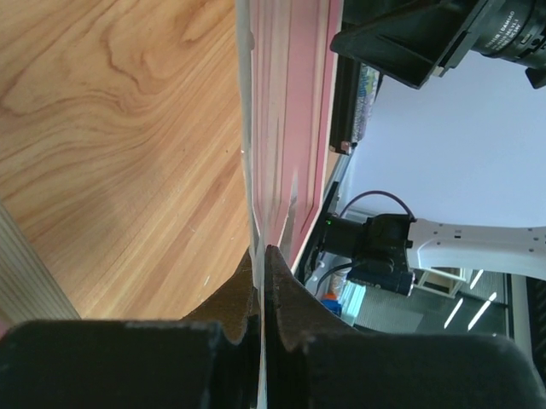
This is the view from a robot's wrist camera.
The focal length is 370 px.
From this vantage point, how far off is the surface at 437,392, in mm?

31 mm

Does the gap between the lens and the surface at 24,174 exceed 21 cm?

no

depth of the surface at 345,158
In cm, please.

75.3 cm

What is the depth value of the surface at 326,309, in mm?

85 mm

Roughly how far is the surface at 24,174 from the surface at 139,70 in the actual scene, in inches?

2.3 in

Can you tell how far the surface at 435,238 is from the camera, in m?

0.537 m

